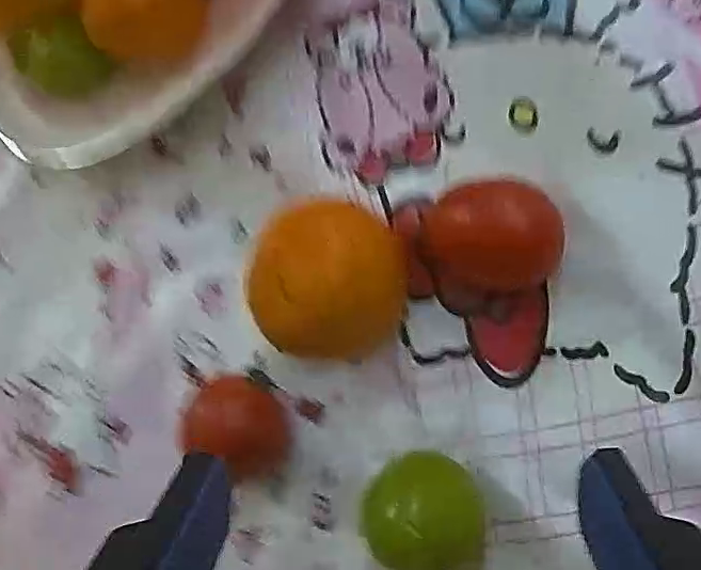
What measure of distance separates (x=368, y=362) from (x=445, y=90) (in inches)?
3.25

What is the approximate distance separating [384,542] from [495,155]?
4.23 inches

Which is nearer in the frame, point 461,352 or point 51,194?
point 461,352

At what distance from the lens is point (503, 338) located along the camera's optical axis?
0.173 metres

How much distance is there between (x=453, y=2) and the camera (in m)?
0.184

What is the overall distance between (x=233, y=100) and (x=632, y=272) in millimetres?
143

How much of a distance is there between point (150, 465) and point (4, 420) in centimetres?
9.2

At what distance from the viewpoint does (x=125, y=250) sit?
237 millimetres

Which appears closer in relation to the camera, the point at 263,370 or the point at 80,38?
the point at 263,370

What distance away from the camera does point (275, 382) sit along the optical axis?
20.3 centimetres

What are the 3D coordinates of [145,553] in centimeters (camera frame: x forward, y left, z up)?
(8.8, 3.1, -3.9)

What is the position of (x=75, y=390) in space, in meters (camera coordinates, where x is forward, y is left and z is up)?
(0.240, 0.109, -0.041)

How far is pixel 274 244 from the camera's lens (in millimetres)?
170

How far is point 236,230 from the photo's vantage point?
217 mm

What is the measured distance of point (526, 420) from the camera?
0.165m

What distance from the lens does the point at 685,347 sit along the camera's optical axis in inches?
5.70

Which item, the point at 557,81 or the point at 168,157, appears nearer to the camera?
the point at 557,81

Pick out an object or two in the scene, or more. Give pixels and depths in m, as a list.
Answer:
- red tomato (494, 238): 0.155 m
- white plate (261, 9): 0.192 m
- green fruit (425, 515): 0.151 m
- smaller tomato (235, 424): 0.183 m
